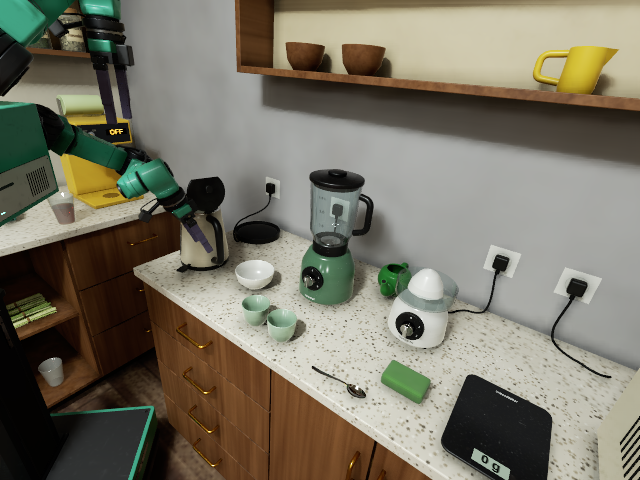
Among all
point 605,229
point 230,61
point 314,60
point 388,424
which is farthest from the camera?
point 230,61

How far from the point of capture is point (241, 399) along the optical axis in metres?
0.967

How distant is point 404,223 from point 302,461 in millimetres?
740

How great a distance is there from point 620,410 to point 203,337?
96.0 centimetres

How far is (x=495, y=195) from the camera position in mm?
907

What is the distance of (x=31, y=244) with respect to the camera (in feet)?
3.897

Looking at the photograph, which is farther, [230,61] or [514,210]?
[230,61]

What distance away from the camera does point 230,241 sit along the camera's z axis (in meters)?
1.296

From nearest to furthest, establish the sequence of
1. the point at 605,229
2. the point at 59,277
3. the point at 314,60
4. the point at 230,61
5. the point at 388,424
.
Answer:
the point at 388,424 < the point at 605,229 < the point at 314,60 < the point at 230,61 < the point at 59,277

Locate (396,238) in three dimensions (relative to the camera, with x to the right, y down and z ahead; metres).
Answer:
(0.257, -0.005, 1.126)

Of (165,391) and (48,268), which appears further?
(48,268)

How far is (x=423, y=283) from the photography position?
814mm

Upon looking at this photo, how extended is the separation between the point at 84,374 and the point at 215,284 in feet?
3.650

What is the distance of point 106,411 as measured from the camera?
4.228 feet

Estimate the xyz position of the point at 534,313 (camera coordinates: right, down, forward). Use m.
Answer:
(0.605, 0.207, 0.945)

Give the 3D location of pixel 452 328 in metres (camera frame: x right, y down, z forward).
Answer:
(0.369, 0.247, 0.935)

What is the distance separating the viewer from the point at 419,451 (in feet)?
2.016

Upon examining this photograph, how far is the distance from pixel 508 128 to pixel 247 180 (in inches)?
39.62

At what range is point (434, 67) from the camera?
88.8cm

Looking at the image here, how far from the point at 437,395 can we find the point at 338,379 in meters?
0.218

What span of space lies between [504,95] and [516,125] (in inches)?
6.86

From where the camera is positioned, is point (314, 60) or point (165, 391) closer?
point (314, 60)

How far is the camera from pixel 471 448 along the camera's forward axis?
0.609m
